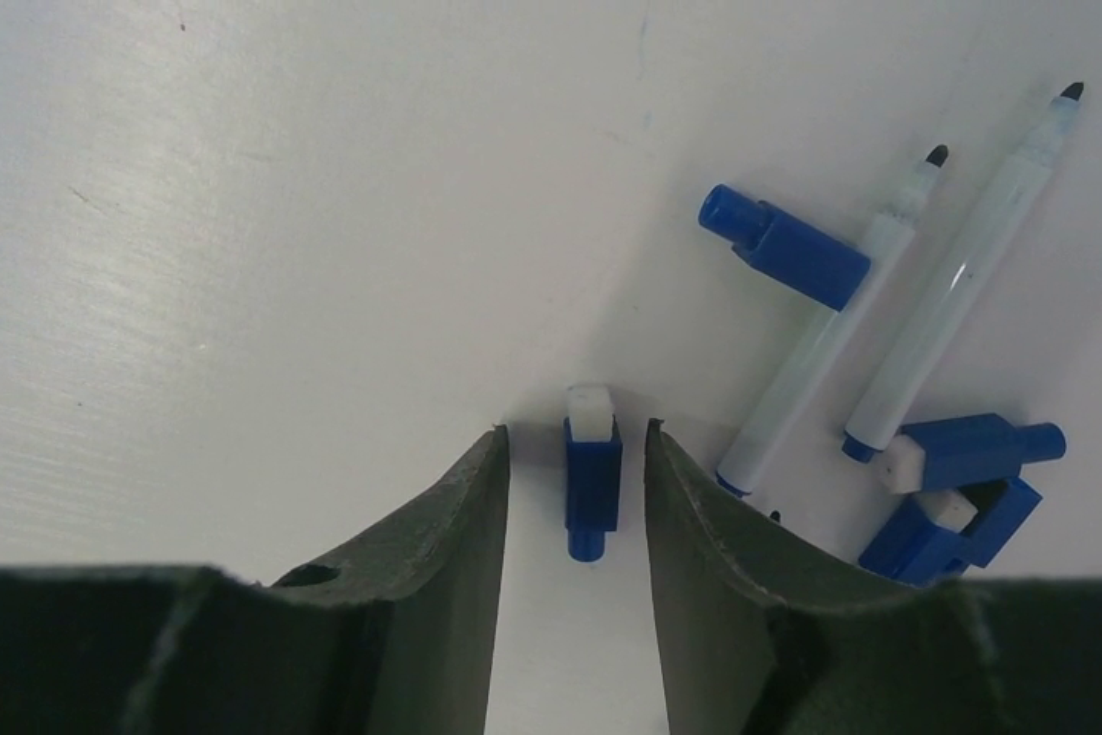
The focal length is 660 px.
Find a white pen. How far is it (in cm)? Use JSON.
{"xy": [1000, 213], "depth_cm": 13.3}
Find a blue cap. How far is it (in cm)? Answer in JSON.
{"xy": [860, 452], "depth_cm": 15.2}
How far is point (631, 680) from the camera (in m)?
0.18
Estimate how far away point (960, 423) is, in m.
0.16
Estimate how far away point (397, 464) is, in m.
0.15
